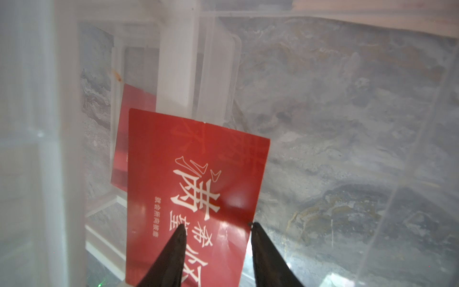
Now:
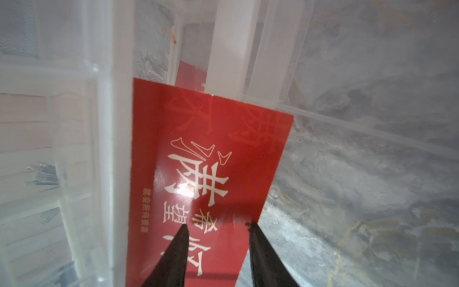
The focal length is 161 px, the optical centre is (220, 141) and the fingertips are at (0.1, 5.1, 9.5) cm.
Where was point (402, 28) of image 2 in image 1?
[303, 69]
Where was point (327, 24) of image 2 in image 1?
[256, 61]
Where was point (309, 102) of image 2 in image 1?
[250, 121]
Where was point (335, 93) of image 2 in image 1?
[267, 115]
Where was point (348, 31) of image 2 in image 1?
[271, 67]
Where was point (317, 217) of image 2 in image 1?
[266, 216]
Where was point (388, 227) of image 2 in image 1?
[313, 213]
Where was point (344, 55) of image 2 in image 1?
[270, 85]
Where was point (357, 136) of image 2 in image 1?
[286, 147]
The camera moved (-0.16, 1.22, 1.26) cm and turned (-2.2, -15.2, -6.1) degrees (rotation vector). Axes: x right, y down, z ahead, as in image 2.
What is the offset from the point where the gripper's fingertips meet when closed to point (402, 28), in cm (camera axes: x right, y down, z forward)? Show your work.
Match in image 1: (303, 69)
Lens distortion: small
With the camera's turn undone = (303, 69) rotated by (2.2, 15.2, 6.1) degrees = (380, 59)
Disparity in y = 59 − 28 = 31 px
Pixels from centre = 59 − 141 = -82 px
Depth = (focal length × move down − pixels from centre × move ahead) ÷ disparity = (161 × 1.22 − (-82) × 1.26) ÷ 31 = (196.42 − (-103.32)) ÷ 31 = 299.74 ÷ 31 = 9.7 cm
Right of the camera ≈ 11.1 cm
Down from the camera ≈ -6.3 cm
Offset = (right, down, depth) − fingertips = (11.1, -6.3, 9.7) − (0.1, 5.1, 9.5) = (11.0, -11.4, 0.2) cm
Between the fingers? no
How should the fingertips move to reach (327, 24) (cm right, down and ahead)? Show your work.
Match in image 1: (256, 61)
Lens distortion: small
With the camera's turn undone = (256, 61) rotated by (2.2, 15.2, 6.1) degrees = (317, 51)
Disparity in y = 51 − 24 = 27 px
Pixels from centre = 51 − 141 = -90 px
Depth = (focal length × move down − pixels from centre × move ahead) ÷ disparity = (161 × 1.22 − (-90) × 1.26) ÷ 27 = (196.42 − (-113.4)) ÷ 27 = 309.82 ÷ 27 = 11.5 cm
Right of the camera ≈ 7.8 cm
Down from the camera ≈ -7.8 cm
Offset = (right, down, depth) − fingertips = (7.8, -7.8, 11.5) − (0.1, 5.1, 9.5) = (7.7, -12.9, 2.0) cm
Between the fingers? no
